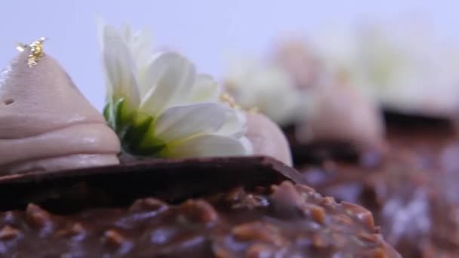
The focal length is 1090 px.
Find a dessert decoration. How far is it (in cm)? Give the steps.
Pixel: (166, 102)
Opposite edges: (101, 50), (249, 154)
Size in pixels = sqrt((249 - 101)**2 + (154 - 50)**2) = 181 px
Real size ~ 2.8 cm
Depth = focal length * real size / size in pixels = 1090 * 2.8 / 181 = 16.9 cm
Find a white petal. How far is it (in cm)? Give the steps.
Pixel: (206, 147)
Opposite edges: (161, 153), (244, 145)
Size in pixels = sqrt((244 - 161)**2 + (153 - 145)**2) = 83 px
Real size ~ 1.3 cm
Depth = focal length * real size / size in pixels = 1090 * 1.3 / 83 = 17.1 cm
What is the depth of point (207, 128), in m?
0.164
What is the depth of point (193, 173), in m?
0.153
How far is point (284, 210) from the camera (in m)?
0.149
